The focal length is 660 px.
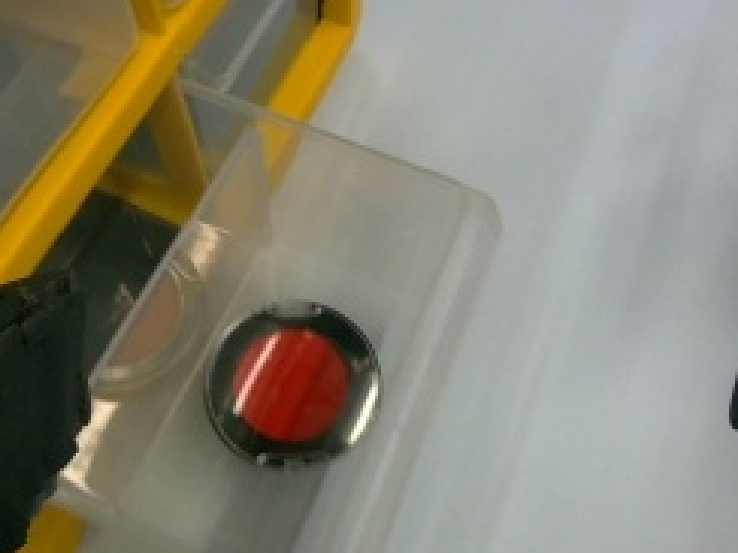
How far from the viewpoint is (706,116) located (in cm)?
33.8

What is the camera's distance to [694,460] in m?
0.260

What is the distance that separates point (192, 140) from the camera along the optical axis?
8.58 inches

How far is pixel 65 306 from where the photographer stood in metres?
0.076

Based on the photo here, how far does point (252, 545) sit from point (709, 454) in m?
0.180

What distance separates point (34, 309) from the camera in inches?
2.85

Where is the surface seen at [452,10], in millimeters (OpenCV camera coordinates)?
(46, -147, 361)

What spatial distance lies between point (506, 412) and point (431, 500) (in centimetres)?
4.7

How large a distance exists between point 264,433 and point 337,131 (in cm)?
16.0

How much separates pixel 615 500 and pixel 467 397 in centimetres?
6.7

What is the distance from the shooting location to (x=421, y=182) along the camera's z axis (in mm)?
190

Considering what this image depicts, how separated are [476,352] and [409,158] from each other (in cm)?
10.1

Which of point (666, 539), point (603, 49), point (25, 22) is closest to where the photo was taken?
point (25, 22)

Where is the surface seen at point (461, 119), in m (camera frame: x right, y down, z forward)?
(0.046, -0.078, 0.328)

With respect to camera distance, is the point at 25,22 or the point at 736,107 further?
the point at 736,107

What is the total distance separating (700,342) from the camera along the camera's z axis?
282 mm

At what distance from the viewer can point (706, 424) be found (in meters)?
0.267

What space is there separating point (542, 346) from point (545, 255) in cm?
4.4

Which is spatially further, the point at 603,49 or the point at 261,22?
the point at 603,49

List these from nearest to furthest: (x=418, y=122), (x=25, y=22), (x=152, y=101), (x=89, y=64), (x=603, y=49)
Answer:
(x=25, y=22)
(x=89, y=64)
(x=152, y=101)
(x=418, y=122)
(x=603, y=49)

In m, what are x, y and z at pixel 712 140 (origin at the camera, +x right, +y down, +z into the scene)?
(0.171, -0.068, 0.331)

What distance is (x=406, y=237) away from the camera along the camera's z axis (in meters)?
0.218
